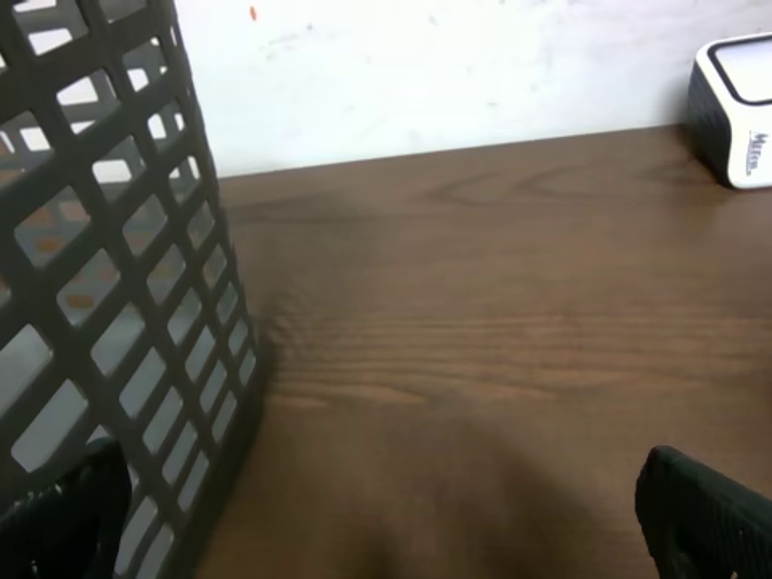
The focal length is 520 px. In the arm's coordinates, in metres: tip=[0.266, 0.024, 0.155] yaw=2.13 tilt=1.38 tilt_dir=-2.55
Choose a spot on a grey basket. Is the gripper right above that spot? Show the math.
Grey basket: at (60, 332)
Going straight down, the gripper lands: below the image
Gap right in the image ≈ -0.094 m
Gap up in the image ≈ 0.057 m
Image right, in the arm's axes = (cos(yaw), sin(yaw)) = (cos(2.13), sin(2.13)) = (-0.531, 0.848)
Image up, in the arm's axes = (-sin(yaw), cos(yaw)) = (-0.848, -0.531)
Move = gap right × image right + gap up × image up = -0.094 × (-0.531, 0.848) + 0.057 × (-0.848, -0.531) = (0.002, -0.110) m
Goal = tip + move = (0.266, 0.024) + (0.002, -0.110) = (0.268, -0.086) m
Length of the move = √(0.002² + (-0.110)²) = 0.110 m
Lined up (within 0.02 m)? 0.110 ≥ 0.02, so no
